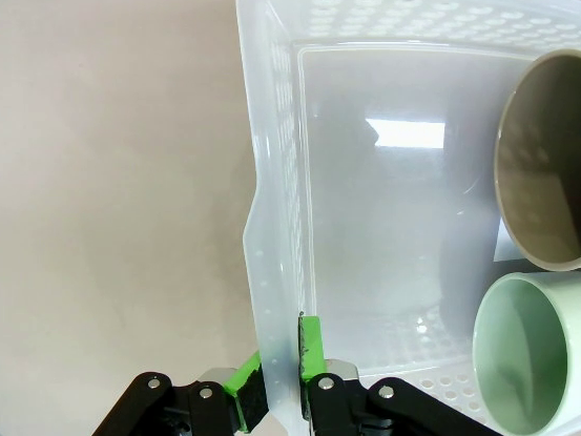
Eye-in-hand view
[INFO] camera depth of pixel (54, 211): 19.9 centimetres
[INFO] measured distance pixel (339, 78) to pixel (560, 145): 11.2 centimetres
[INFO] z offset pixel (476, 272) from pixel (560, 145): 5.6 centimetres
